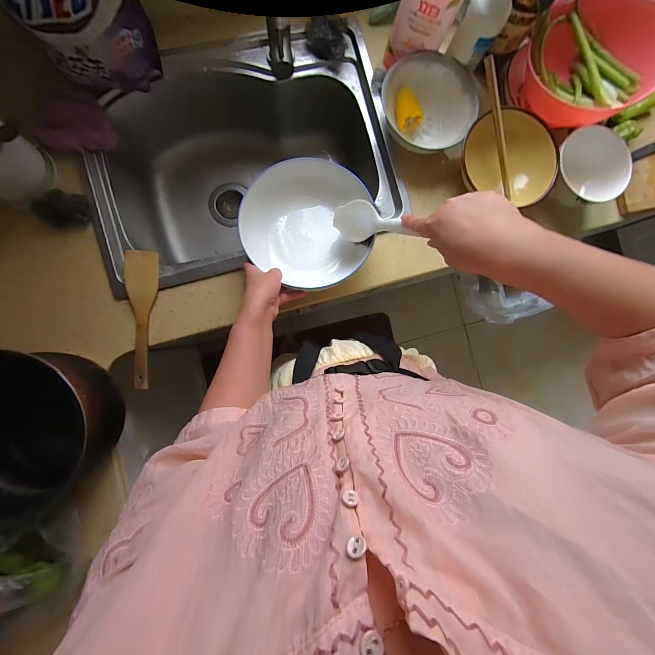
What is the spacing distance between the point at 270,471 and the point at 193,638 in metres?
0.089

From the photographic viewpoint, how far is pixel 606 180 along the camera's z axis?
540mm

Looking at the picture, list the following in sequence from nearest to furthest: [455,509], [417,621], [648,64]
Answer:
[417,621] → [455,509] → [648,64]

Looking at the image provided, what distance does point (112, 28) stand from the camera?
1.467ft

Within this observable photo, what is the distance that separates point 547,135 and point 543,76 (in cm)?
11.3

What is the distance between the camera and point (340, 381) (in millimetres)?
326

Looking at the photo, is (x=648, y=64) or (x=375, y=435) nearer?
(x=375, y=435)

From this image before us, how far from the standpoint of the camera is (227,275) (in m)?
0.559

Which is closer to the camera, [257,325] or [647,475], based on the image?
[647,475]

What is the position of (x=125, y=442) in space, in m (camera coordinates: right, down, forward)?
(-0.445, 0.252, 0.657)

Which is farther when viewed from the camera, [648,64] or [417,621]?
[648,64]

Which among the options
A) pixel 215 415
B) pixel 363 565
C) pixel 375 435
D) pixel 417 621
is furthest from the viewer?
pixel 215 415

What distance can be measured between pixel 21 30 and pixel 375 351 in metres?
0.709

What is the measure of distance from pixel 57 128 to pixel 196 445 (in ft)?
1.961

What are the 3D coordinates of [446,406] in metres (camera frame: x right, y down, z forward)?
(0.094, 0.063, 0.237)

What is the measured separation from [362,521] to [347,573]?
0.086ft

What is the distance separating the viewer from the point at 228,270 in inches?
21.88

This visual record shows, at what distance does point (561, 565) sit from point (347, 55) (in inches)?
29.99

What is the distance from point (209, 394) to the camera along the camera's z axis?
0.360 metres

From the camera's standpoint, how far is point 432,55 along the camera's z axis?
0.522 metres

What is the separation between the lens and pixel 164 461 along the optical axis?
0.953 ft

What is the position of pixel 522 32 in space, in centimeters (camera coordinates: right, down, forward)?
(32.5, -49.3, 49.9)

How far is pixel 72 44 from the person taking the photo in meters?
0.452
